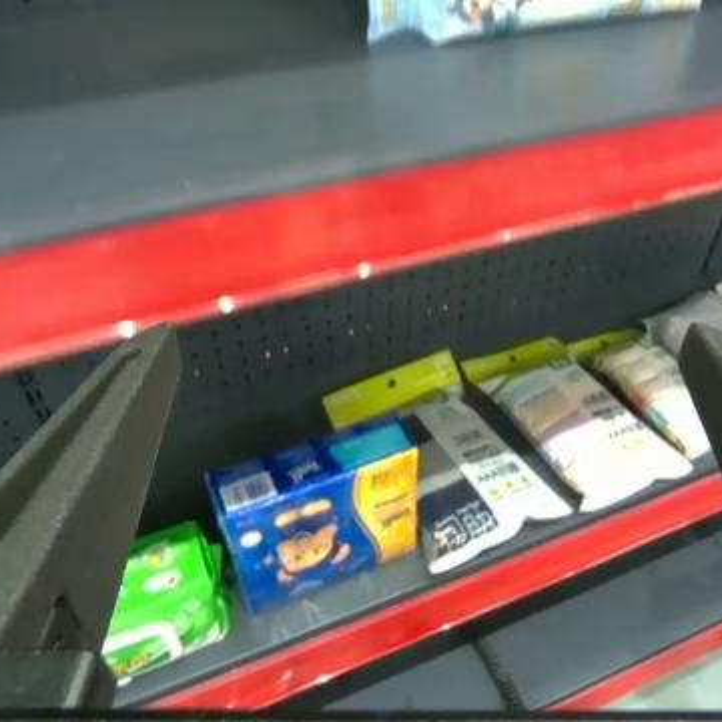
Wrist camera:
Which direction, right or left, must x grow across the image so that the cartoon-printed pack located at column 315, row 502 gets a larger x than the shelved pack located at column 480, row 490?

left

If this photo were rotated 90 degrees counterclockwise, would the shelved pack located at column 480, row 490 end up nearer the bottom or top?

top

